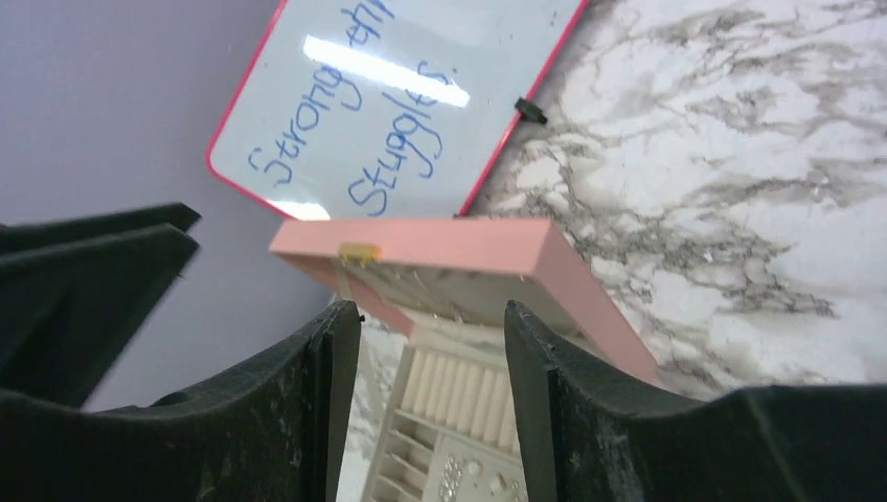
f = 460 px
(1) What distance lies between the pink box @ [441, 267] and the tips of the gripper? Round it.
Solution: 7 cm
